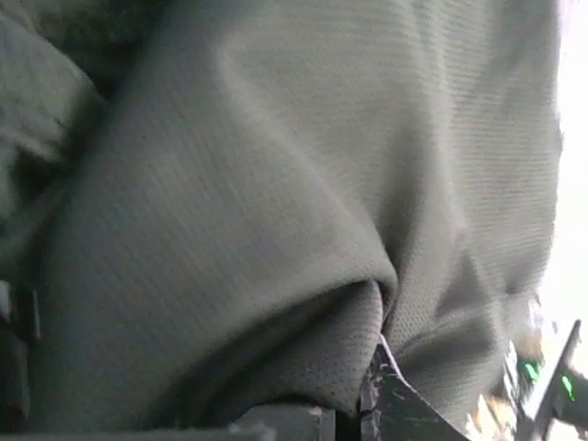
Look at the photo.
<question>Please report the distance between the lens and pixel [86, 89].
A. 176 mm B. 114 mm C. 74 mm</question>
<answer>B.</answer>
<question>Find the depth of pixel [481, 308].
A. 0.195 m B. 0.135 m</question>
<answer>A.</answer>
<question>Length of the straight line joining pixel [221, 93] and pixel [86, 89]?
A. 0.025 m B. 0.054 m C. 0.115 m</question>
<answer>A.</answer>
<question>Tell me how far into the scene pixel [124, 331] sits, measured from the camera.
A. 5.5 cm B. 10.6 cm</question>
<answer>B.</answer>
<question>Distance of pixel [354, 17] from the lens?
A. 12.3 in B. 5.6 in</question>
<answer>B.</answer>
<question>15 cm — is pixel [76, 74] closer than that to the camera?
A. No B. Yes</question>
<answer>B.</answer>
